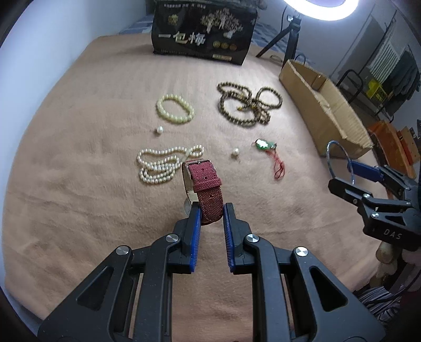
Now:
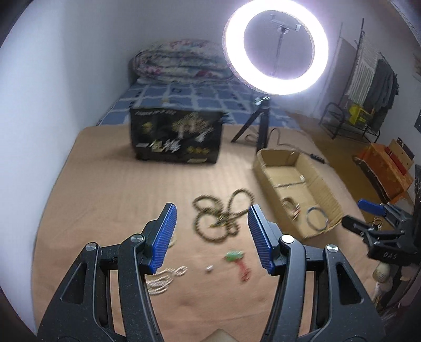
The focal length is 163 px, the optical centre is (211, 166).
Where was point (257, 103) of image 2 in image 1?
[289, 19]
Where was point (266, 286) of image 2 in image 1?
[304, 191]
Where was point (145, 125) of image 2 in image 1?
[171, 17]
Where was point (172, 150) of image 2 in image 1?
[197, 43]
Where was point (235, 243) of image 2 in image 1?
[266, 131]
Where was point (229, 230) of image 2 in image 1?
[259, 117]
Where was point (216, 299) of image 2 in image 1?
[243, 197]
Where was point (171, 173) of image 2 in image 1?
[193, 63]
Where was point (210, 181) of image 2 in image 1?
[235, 74]
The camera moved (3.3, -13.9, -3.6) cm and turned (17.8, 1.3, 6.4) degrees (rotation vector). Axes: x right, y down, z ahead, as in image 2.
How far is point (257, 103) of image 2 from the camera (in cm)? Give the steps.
Same point in image 1: (289, 19)
Lens distortion: too large to triangulate
Estimated depth ≈ 40.2 cm
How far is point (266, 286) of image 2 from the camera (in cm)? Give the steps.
Same point in image 1: (304, 191)
Lens distortion: too large to triangulate
Estimated depth ≈ 23.0 cm
